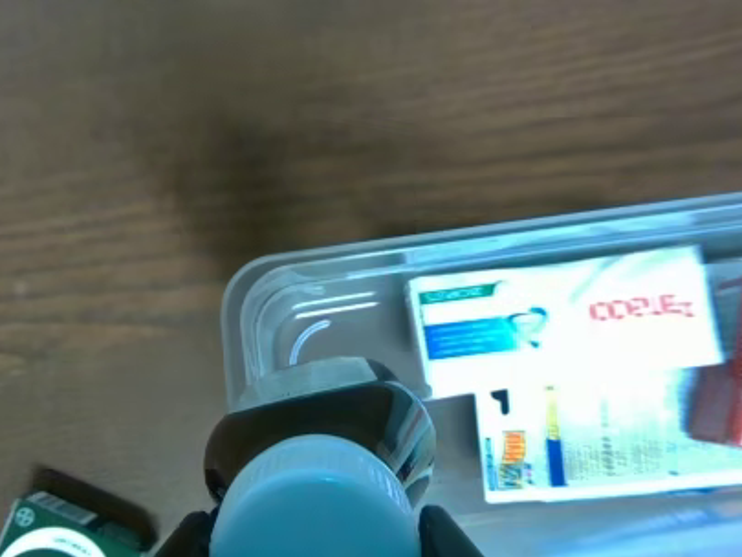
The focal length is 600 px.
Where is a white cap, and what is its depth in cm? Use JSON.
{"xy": [316, 534], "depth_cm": 7.7}
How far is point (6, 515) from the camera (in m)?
0.294
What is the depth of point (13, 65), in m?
0.313
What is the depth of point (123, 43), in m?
0.313
